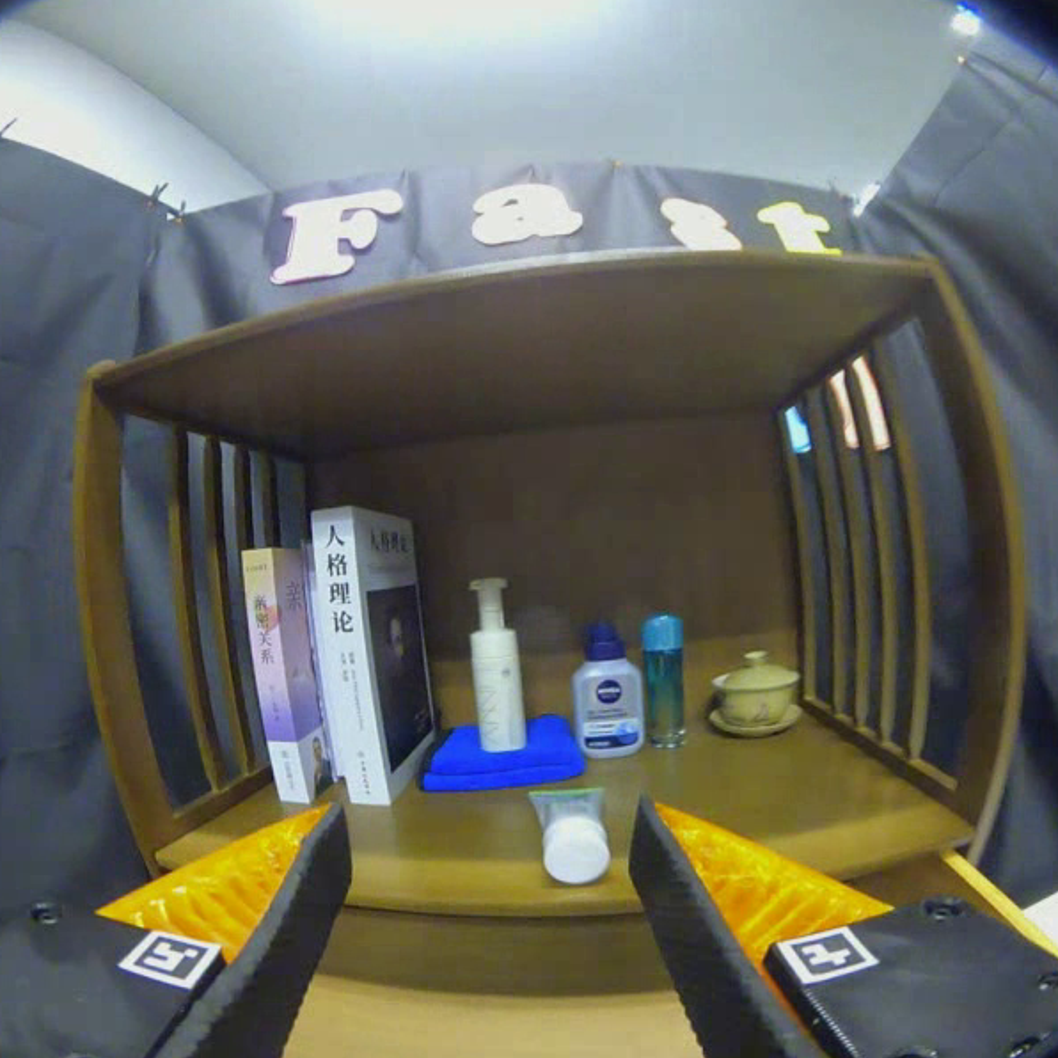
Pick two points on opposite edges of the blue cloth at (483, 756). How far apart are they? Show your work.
True size ≈ 12.7 cm
Edge pixels: (431, 764), (577, 744)
Apparent size = √((577 - 431)² + (764 - 744)²) = 147 px
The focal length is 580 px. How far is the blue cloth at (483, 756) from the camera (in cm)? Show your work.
Depth = focal length × true size / apparent size = 580 × 12.7 / 147 = 50.1 cm
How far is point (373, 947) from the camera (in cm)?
35.7
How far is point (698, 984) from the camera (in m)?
0.08
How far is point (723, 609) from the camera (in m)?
0.59
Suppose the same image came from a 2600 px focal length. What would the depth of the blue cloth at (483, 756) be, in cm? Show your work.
Depth = focal length × true size / apparent size = 2600 × 12.7 / 147 = 224.6 cm
